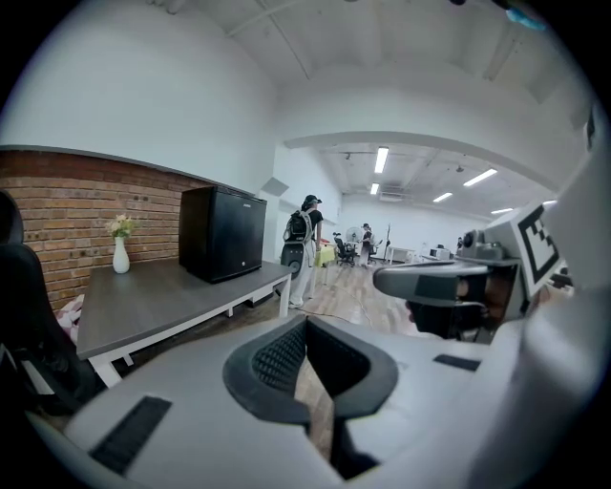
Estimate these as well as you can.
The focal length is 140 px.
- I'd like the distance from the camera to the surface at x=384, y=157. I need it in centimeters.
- 274 cm.
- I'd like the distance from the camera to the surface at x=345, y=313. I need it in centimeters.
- 189 cm.
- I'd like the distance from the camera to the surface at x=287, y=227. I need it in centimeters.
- 181 cm.
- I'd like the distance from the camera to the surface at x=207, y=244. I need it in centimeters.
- 62 cm.
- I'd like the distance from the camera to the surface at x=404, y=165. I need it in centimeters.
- 343 cm.
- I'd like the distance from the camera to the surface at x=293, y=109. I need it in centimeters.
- 149 cm.
